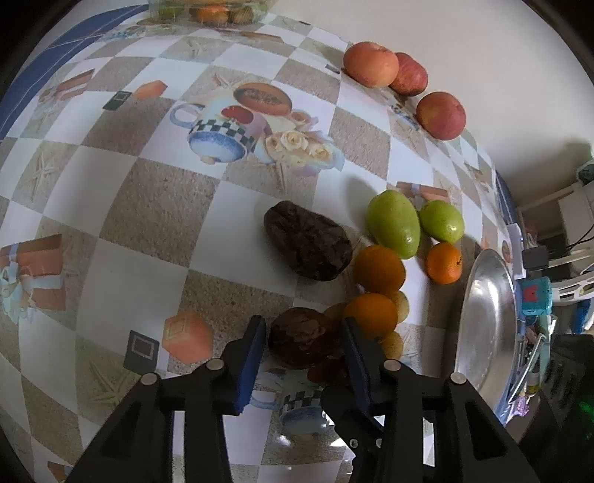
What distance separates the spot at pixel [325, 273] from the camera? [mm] ~127 mm.
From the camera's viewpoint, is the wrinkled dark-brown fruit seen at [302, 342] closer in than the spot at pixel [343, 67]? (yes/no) Yes.
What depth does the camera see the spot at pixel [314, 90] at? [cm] ~18.5 cm.
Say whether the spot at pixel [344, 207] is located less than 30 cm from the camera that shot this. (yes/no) Yes.
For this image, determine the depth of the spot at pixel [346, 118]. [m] ~0.191 m.
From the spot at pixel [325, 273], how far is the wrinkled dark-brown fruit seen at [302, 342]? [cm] ~4.0 cm.
